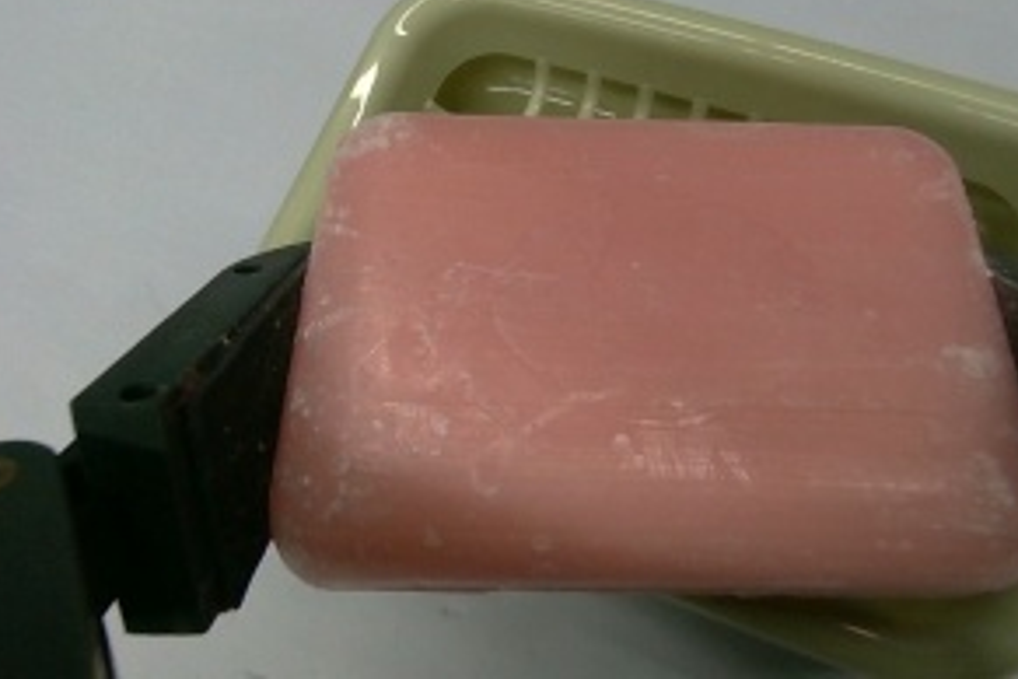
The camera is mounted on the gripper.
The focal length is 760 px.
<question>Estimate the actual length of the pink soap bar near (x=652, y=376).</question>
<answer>2.8 inches</answer>
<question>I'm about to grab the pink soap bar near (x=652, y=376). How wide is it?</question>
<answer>1.9 inches</answer>
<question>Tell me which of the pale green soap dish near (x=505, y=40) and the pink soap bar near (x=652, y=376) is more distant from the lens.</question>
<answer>the pale green soap dish</answer>
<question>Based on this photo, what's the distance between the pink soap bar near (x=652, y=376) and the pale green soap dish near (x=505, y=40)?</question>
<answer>3.4 inches</answer>
